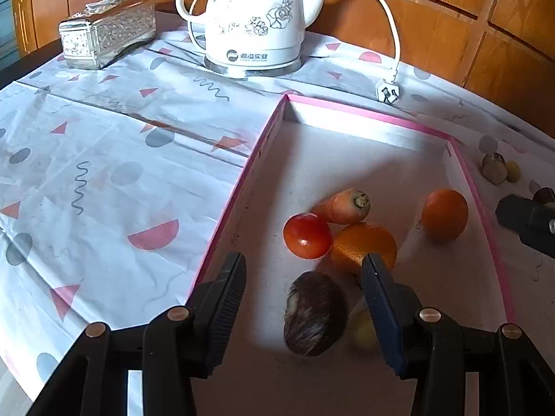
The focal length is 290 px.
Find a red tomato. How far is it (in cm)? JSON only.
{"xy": [307, 235], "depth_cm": 16.3}
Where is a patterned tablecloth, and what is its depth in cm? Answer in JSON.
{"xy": [93, 160], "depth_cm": 22.0}
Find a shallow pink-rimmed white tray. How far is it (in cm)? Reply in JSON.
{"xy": [366, 120], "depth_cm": 29.0}
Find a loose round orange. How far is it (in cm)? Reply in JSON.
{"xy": [444, 214], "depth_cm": 18.9}
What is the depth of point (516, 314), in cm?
16.6
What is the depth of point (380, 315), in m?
0.088
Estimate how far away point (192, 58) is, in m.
0.405
